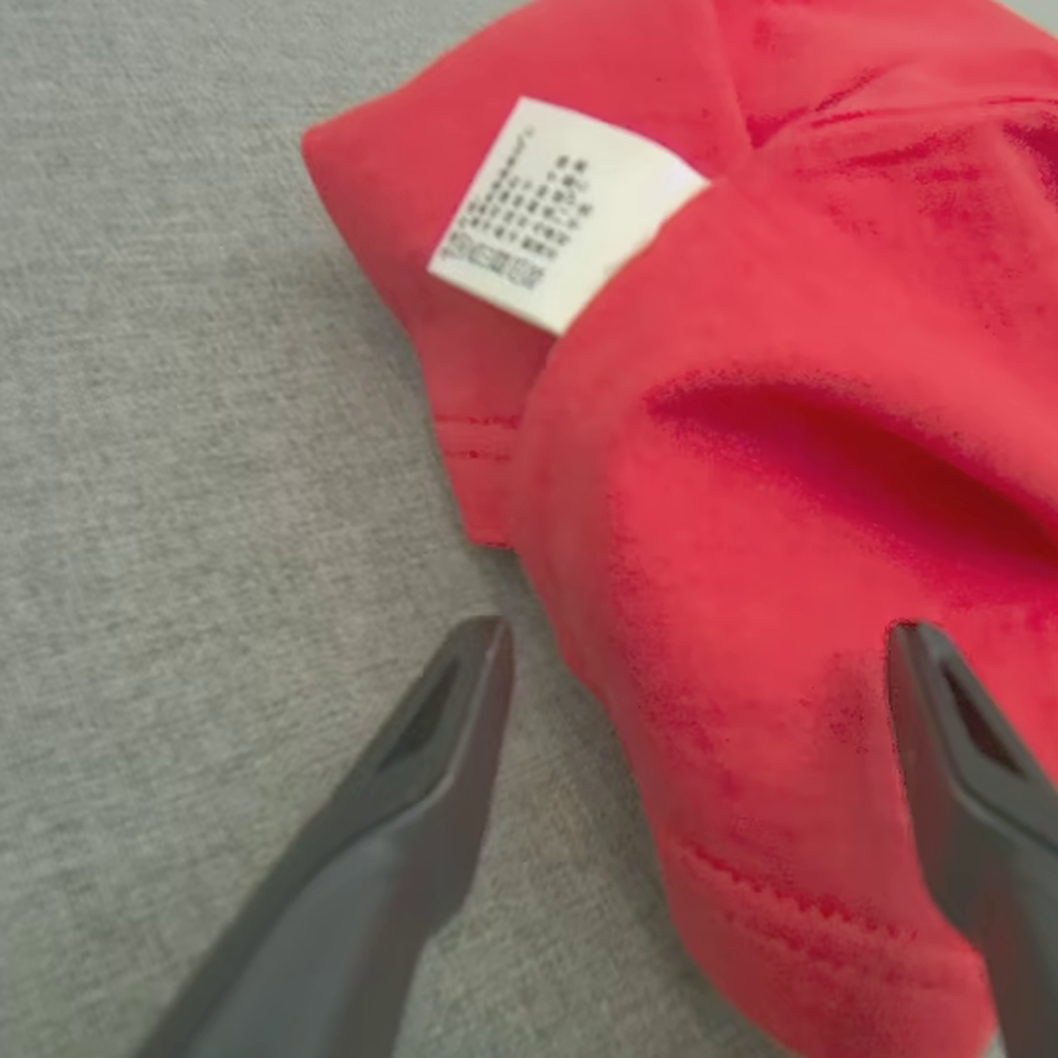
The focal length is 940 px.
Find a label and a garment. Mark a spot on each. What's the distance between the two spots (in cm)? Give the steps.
Label: at (579, 185), depth ≈ 11.1 cm
Garment: at (912, 397), depth ≈ 10.5 cm
Gap across the image ≈ 4.6 cm
Depth gap = 11.1 - 10.5 = 0.6 cm
Distance = √(gap across the image² + depth gap²) = √(4.6² + 0.6²) = 4.6 cm
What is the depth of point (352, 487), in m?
0.14
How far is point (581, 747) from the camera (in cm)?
13.0
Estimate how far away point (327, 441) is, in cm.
14.2
